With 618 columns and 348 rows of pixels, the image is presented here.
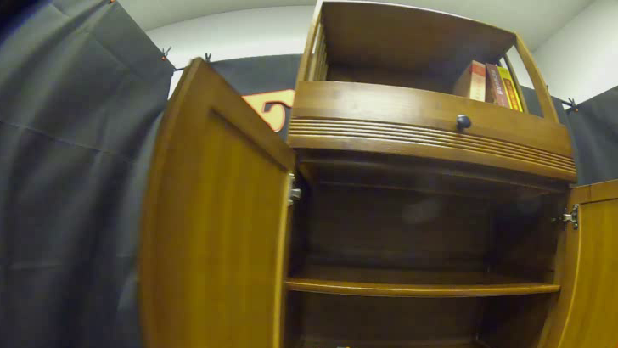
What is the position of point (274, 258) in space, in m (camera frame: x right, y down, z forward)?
(-0.051, 0.136, 0.370)

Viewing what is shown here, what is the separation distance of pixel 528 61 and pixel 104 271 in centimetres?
141.1

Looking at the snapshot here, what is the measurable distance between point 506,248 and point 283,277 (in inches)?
23.98

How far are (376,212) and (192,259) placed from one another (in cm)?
63.9

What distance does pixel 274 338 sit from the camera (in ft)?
1.121

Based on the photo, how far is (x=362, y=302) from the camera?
2.289ft

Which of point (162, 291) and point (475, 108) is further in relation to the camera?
point (475, 108)

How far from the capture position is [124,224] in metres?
0.754

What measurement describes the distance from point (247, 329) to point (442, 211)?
2.163ft

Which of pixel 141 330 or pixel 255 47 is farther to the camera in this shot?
pixel 255 47

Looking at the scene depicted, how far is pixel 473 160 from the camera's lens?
38.8 cm

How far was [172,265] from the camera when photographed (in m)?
0.157

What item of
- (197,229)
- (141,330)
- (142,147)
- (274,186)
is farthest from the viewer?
(142,147)

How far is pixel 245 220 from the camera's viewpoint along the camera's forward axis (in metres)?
0.283

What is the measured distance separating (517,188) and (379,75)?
678 mm

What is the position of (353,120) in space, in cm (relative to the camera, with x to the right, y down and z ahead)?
(7.1, -10.2, 43.6)

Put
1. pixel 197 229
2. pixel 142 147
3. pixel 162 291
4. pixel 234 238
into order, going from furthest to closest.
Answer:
pixel 142 147, pixel 234 238, pixel 197 229, pixel 162 291

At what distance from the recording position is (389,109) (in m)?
0.437

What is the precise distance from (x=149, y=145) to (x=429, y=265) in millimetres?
1115

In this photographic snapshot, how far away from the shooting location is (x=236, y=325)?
9.37 inches

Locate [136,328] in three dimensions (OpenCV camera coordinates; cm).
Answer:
(-62.8, 55.3, 65.6)

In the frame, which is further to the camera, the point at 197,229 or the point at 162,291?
the point at 197,229

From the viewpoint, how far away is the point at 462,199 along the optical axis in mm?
714
